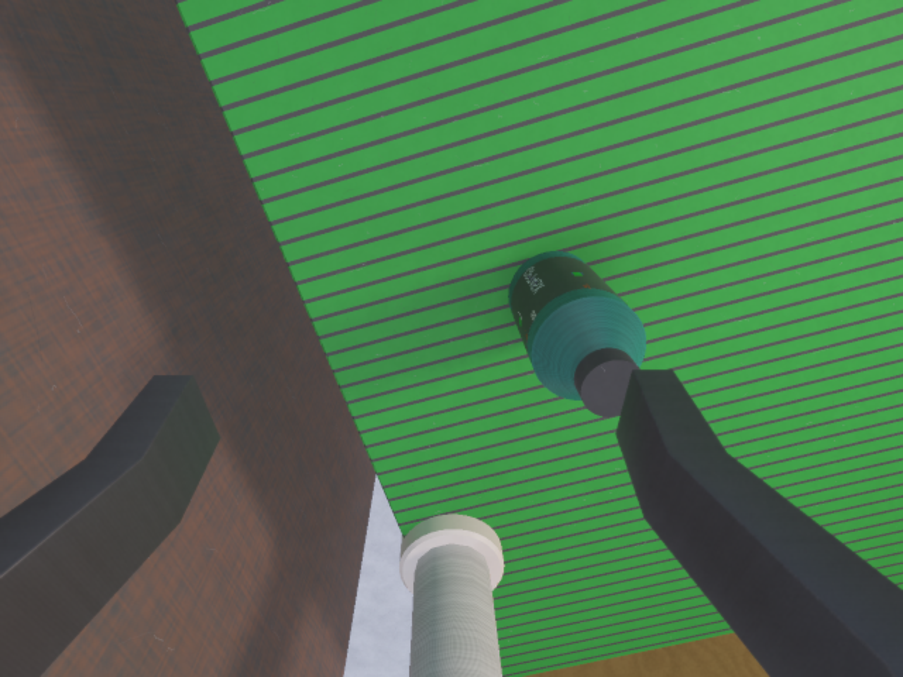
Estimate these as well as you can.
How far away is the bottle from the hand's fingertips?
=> 15.3 cm
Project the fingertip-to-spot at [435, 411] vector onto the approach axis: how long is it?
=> 19.4 cm
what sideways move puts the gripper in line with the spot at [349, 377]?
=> left 6.8 cm
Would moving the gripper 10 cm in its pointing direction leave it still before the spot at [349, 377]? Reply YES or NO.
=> YES
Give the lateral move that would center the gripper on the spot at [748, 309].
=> right 22.1 cm
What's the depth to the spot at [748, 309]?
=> 36.5 cm
